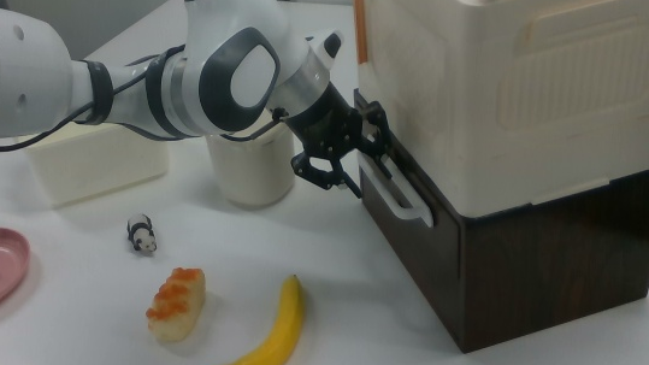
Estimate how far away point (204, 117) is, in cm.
73.9
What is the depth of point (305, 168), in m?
0.92
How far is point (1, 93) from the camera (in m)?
0.56
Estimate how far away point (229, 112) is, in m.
0.74
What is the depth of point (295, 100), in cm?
82.8
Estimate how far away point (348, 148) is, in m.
0.92
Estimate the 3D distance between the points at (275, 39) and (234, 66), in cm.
8.0
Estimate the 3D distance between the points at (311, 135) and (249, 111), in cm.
14.2
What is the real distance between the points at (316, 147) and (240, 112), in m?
0.19
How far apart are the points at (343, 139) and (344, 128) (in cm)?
1.4
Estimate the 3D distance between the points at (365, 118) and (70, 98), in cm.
40.2
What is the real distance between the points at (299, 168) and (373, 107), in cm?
11.9
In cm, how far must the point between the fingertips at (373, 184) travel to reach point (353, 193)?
3.1
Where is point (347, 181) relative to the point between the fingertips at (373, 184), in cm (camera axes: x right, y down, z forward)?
-3.8, -0.5, -2.1
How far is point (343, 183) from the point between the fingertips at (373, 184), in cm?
5.0
